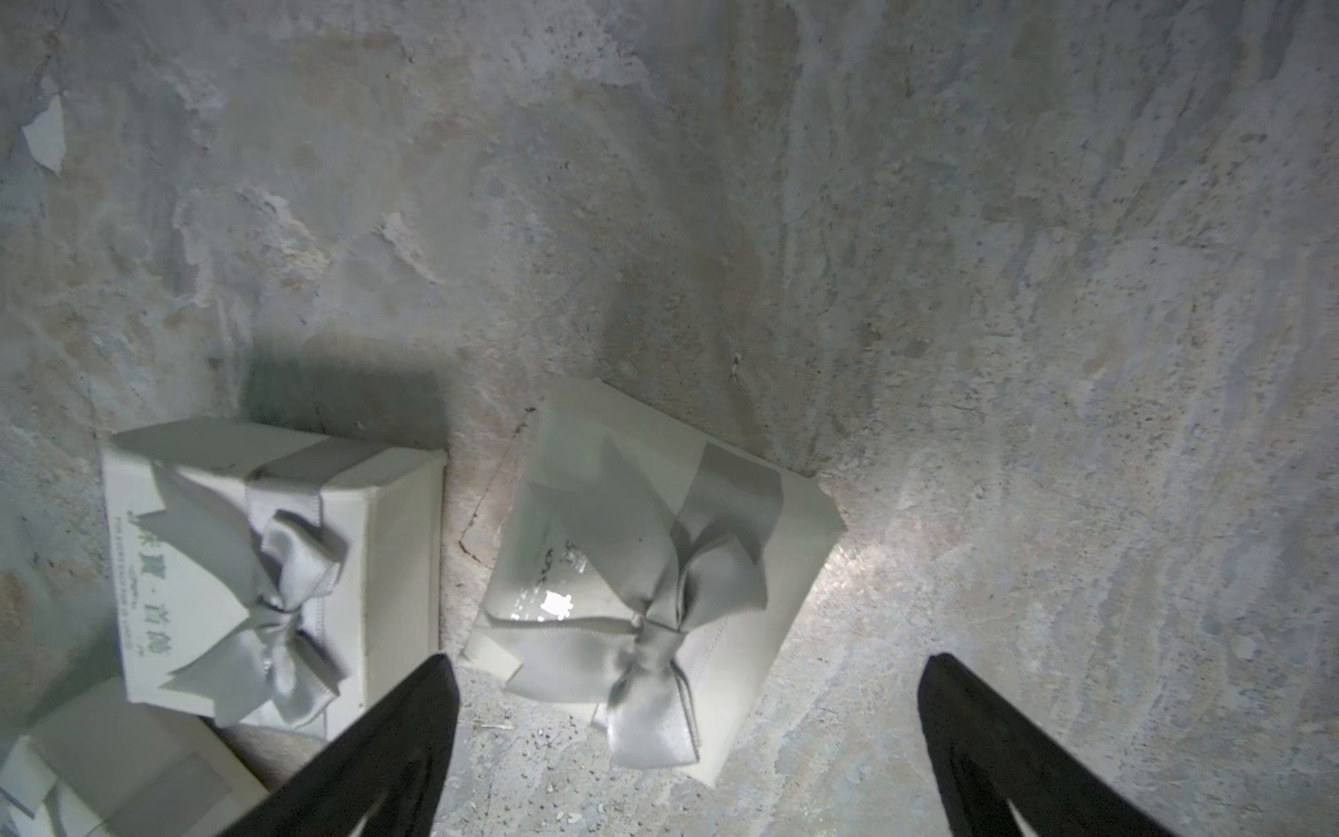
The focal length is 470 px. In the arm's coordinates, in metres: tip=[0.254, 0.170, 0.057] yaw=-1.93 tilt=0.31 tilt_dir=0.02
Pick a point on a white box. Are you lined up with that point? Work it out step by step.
White box: pixel (374, 623)
Spot straight below the gripper: (690, 643)
Gap right in the image: about -0.085 m
Gap up in the image: about -0.007 m, ignoring height (the point only appears above the landing spot because of the viewpoint)
Image right, in the arm's axes = (cos(yaw), sin(yaw)) = (cos(-1.93), sin(-1.93)) = (-0.352, -0.936)
Image up, in the arm's axes = (-sin(yaw), cos(yaw)) = (0.936, -0.352)
Move = gap right * image right + gap up * image up = -0.085 * (-0.352, -0.936) + (-0.007) * (0.936, -0.352) = (0.023, 0.082) m
Target = tip + move = (0.254, 0.170) + (0.023, 0.082) = (0.277, 0.252) m
Length of the move = sqrt(0.023^2 + 0.082^2) = 0.085 m
Lined up (within 0.02 m)? 0.085 >= 0.02, so no
